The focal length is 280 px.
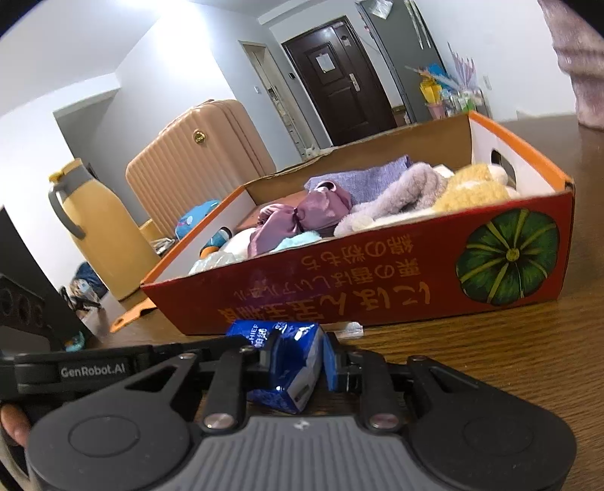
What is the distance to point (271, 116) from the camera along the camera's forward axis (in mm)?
2849

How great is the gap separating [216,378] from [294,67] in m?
4.94

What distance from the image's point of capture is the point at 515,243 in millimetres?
100

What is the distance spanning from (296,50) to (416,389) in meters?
4.96

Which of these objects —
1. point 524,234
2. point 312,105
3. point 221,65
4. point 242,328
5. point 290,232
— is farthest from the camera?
point 312,105

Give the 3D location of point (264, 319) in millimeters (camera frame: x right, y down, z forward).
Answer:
(-27, 33, 194)

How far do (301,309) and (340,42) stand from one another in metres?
4.74

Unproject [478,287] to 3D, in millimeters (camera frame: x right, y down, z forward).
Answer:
(90, 8, 124)

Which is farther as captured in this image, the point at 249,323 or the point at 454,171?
the point at 454,171

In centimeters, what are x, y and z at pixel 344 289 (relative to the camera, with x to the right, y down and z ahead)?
(2.2, 0.9, 15.1)

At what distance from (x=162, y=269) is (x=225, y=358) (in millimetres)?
202

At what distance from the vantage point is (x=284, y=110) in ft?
10.55

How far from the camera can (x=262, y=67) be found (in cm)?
303.6

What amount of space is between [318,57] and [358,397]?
483.7 centimetres

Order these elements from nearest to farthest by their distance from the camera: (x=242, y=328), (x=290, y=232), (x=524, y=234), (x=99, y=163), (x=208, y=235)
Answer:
(x=524, y=234) < (x=242, y=328) < (x=290, y=232) < (x=208, y=235) < (x=99, y=163)

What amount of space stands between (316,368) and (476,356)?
3.31 inches

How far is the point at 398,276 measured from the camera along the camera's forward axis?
0.13 metres

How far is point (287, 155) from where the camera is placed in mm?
3020

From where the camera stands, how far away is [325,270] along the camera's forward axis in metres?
0.15

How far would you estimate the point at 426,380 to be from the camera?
0.07 meters

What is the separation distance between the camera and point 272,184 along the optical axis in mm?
370

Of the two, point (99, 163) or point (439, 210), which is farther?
point (99, 163)

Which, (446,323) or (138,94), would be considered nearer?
(446,323)
